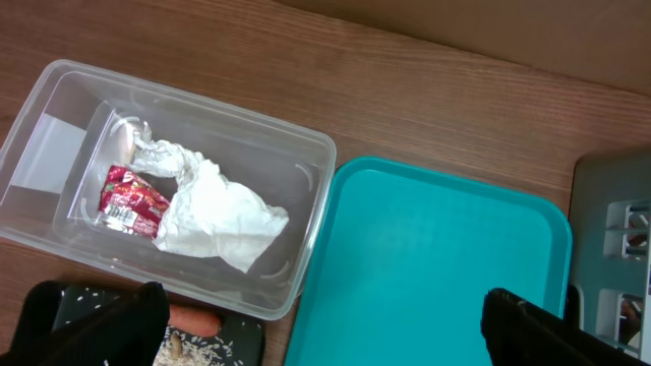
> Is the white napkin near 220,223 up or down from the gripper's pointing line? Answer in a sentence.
You'd move down.
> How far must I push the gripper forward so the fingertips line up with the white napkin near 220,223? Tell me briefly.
24.7 centimeters in the pointing direction.
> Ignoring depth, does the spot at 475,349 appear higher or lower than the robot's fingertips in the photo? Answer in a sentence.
The spot at 475,349 is lower in the photo.
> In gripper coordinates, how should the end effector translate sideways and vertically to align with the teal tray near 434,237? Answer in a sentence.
The gripper should go 13.5 centimeters right and 17.0 centimeters down.
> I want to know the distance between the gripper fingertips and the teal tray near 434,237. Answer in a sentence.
The gap is 34.7 centimeters.
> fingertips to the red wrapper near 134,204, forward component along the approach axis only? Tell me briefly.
26.3 centimeters more.
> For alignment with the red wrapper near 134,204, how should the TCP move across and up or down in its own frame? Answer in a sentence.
Move 22.4 centimeters left and 11.9 centimeters down.
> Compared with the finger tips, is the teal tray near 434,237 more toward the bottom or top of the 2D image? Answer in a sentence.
The teal tray near 434,237 is closer to the top edge than the finger tips.
